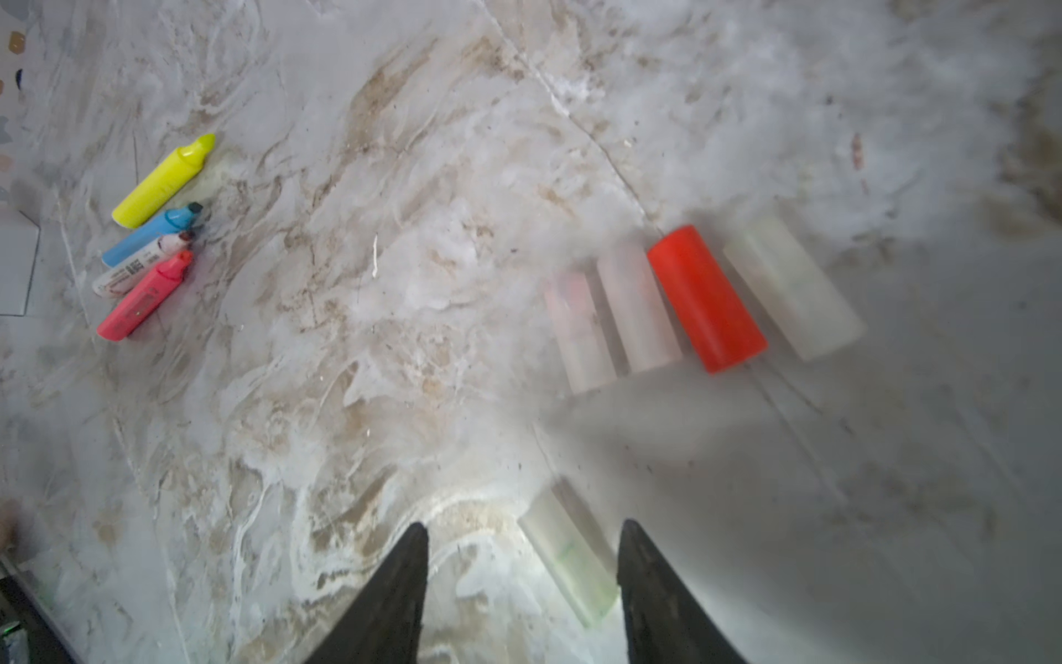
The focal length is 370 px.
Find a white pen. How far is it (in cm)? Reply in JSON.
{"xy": [116, 282], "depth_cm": 26.8}
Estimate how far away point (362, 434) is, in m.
0.17
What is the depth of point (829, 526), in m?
0.10
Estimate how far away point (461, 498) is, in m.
0.15
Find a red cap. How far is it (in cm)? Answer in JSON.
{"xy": [728, 340], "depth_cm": 9.8}
